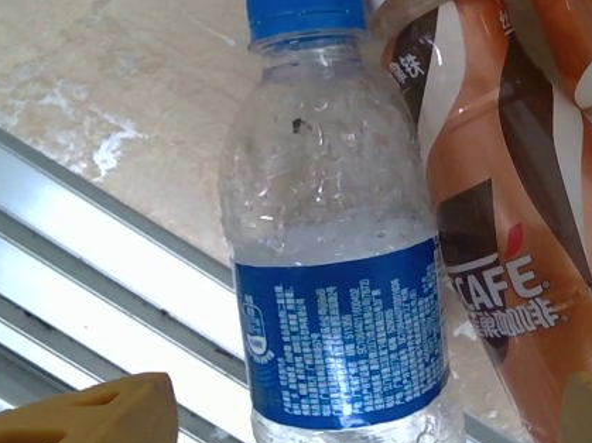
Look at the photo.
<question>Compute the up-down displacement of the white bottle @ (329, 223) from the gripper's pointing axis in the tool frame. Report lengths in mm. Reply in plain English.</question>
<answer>That's 10 mm up, gripper frame.</answer>
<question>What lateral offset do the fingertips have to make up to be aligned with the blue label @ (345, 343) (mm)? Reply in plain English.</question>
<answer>Looks like 6 mm to the left.</answer>
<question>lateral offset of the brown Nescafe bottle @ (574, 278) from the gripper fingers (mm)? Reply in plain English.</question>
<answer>Estimate: 46 mm to the right.</answer>
